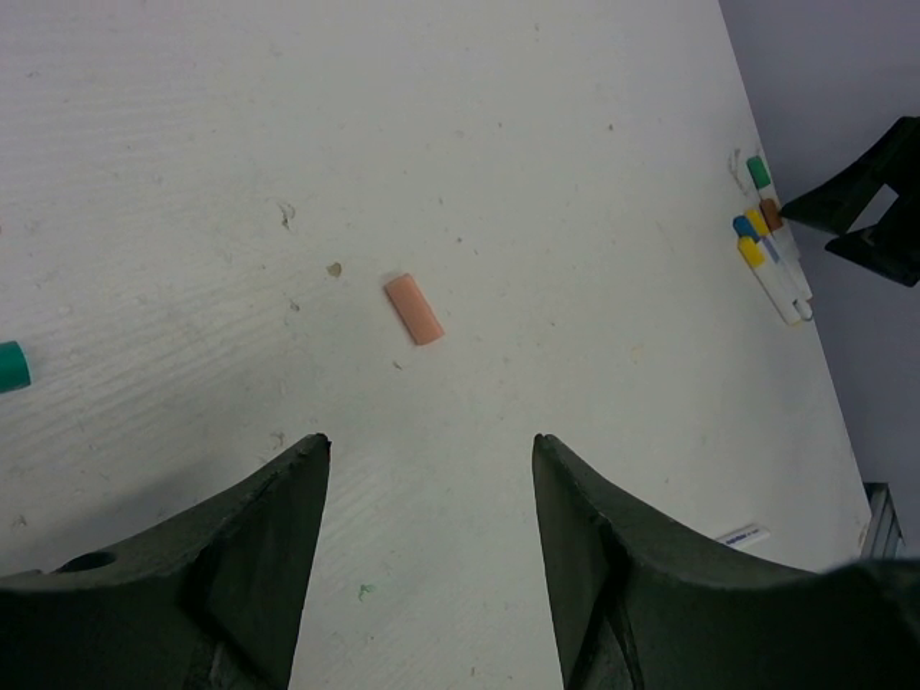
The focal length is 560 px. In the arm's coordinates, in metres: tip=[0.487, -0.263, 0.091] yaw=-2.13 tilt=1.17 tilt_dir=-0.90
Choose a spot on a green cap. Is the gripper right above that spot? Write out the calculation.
Green cap: pixel (15, 367)
Going straight down, the gripper lands at: (311, 448)
Offset right in the image ≈ -0.089 m
Offset up in the image ≈ 0.018 m
Image right, in the arm's axes = (cos(yaw), sin(yaw)) = (cos(-2.13), sin(-2.13)) = (-0.531, -0.848)
Image up, in the arm's axes = (-sin(yaw), cos(yaw)) = (0.848, -0.531)
Move = offset right × image right + offset up × image up = -0.089 × (-0.531, -0.848) + 0.018 × (0.848, -0.531) = (0.063, 0.066) m
Goal = tip + move = (0.487, -0.263) + (0.063, 0.066) = (0.550, -0.197) m
Distance to move = √(0.063² + 0.066²) = 0.091 m
Lined up (within 0.02 m)? 0.091 ≥ 0.02, so no
